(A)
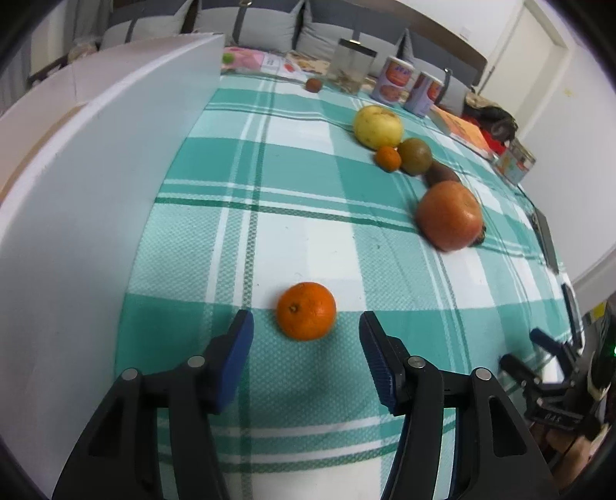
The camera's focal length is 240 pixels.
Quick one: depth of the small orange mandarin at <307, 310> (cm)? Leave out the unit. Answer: 12.1
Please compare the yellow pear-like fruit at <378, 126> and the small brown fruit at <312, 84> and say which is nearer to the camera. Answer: yellow pear-like fruit
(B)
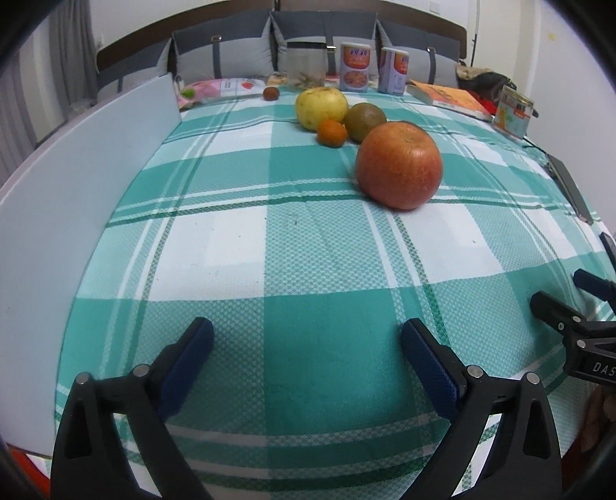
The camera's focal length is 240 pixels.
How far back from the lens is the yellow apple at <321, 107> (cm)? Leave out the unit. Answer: 22.6
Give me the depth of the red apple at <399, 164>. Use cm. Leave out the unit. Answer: 13.8
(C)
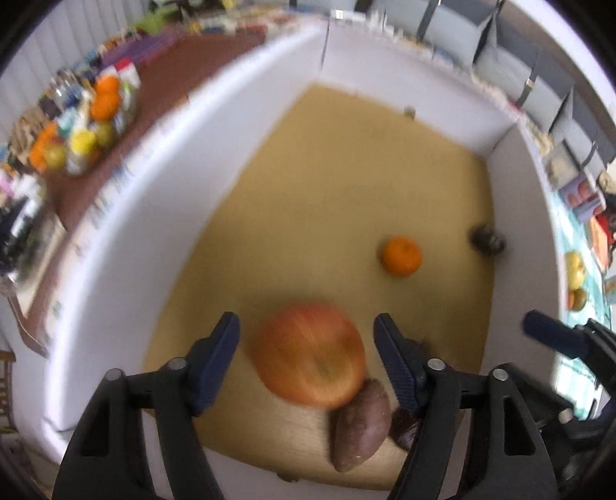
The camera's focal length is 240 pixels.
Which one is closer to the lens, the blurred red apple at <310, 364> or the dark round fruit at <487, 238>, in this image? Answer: blurred red apple
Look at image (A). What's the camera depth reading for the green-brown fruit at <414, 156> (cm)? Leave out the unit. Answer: 24.8
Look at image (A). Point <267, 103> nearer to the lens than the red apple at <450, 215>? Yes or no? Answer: No
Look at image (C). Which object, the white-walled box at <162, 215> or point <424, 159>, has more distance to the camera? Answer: point <424, 159>
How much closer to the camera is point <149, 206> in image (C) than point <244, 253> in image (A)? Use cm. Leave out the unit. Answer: 4.0
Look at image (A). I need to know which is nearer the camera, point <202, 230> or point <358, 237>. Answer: point <202, 230>
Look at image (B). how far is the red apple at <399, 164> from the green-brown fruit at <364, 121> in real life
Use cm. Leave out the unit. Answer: 11.3
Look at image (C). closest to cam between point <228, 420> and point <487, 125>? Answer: point <228, 420>
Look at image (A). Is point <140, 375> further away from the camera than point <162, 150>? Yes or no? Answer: No
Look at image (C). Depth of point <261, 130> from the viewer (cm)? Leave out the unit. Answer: 22.1
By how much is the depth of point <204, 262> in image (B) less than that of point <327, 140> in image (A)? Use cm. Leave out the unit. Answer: 12.4
